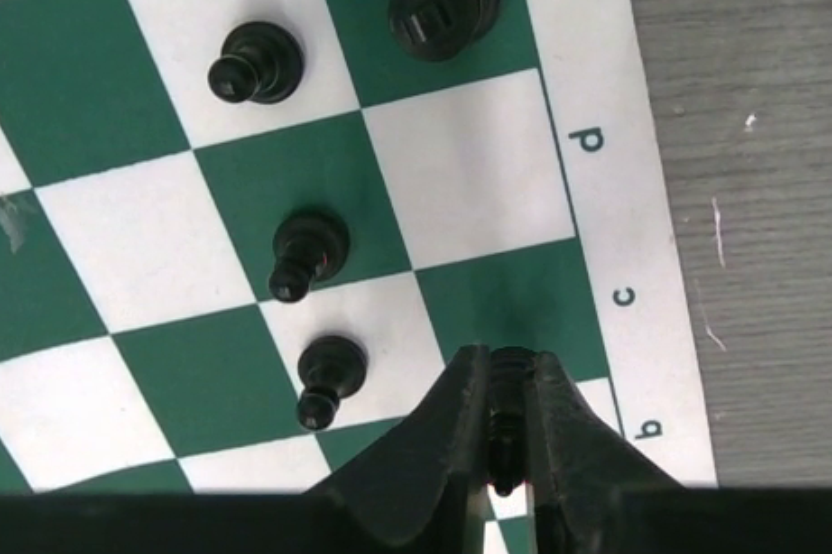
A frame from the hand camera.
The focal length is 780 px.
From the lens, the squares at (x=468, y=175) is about 6.5 in away.
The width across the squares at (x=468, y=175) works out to 1.4 in.
